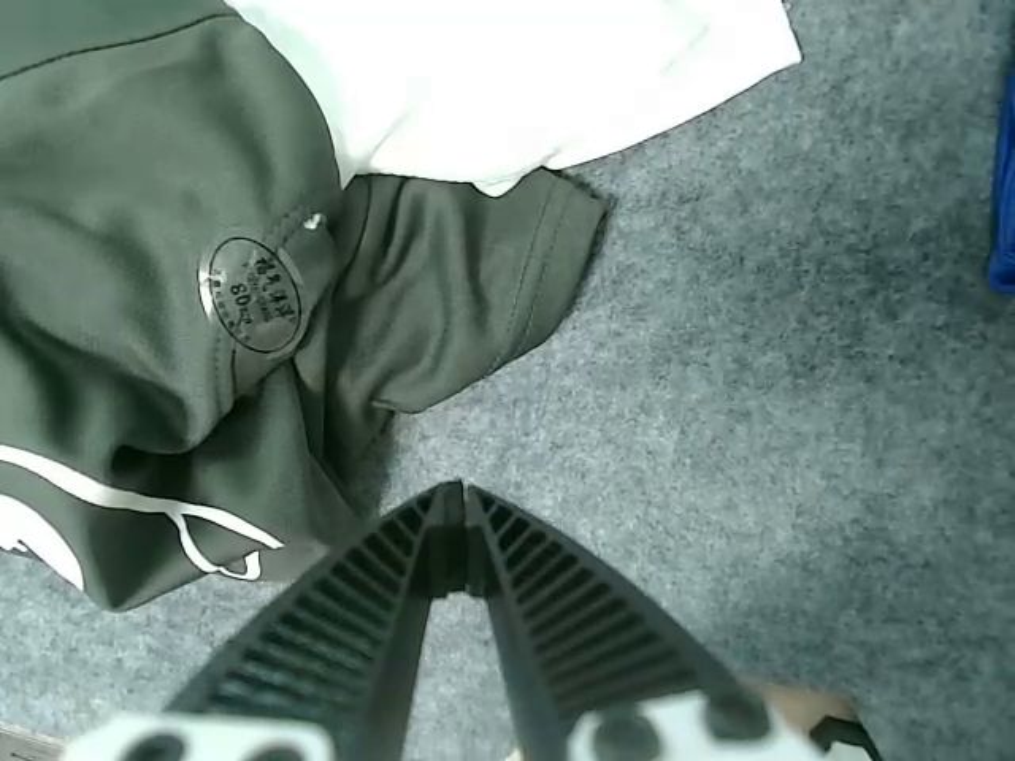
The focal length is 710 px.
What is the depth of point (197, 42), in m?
0.188
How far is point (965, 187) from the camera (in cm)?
21.2
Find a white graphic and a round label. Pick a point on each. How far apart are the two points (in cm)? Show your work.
White graphic: at (72, 482), depth ≈ 17.5 cm
Round label: at (248, 286), depth ≈ 18.7 cm
Difference across the image ≈ 6.3 cm
Depth difference = 18.7 - 17.5 = 1.2 cm
Total distance = sqrt(difference across the image^2 + depth difference^2) = sqrt(6.3^2 + 1.2^2) = 6.4 cm
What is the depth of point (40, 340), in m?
0.182
